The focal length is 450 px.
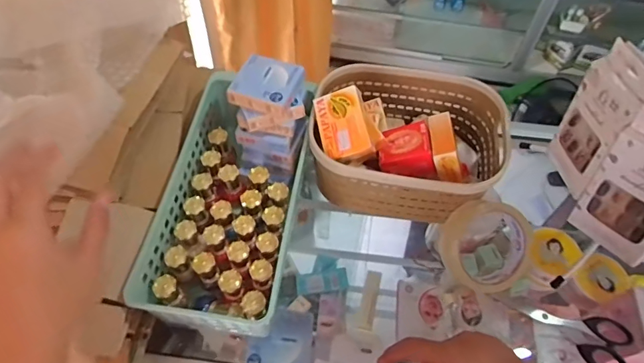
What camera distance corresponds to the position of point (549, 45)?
1.896m

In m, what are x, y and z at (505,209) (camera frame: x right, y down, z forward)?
(0.195, 0.029, 0.476)

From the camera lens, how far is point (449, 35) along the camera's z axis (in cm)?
194.7

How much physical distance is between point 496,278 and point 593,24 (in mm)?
1722

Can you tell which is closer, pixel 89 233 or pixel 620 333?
pixel 89 233

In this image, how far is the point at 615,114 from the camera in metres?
0.385

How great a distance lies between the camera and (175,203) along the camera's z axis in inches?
18.93

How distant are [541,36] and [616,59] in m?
1.746

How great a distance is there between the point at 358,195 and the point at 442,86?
0.178 meters

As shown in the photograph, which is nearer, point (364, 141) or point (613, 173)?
point (613, 173)

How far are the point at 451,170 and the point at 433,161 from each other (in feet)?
0.073

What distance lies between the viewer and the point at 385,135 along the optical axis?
523 millimetres

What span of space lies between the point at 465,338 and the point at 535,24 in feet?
5.688

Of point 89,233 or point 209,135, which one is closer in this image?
point 89,233

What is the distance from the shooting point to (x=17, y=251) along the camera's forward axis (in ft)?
1.048

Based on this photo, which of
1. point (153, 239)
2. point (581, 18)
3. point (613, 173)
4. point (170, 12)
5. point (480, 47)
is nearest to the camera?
point (613, 173)

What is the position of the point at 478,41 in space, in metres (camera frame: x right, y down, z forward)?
(0.671, -0.600, 1.924)

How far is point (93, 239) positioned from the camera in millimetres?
362

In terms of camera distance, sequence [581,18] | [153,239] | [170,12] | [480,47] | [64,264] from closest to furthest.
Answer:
[64,264] → [153,239] → [170,12] → [581,18] → [480,47]

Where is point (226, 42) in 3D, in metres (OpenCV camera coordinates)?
(-0.253, -0.370, 1.192)

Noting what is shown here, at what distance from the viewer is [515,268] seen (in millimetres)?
480

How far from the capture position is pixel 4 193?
32.8 cm

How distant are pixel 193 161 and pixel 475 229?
43.9cm
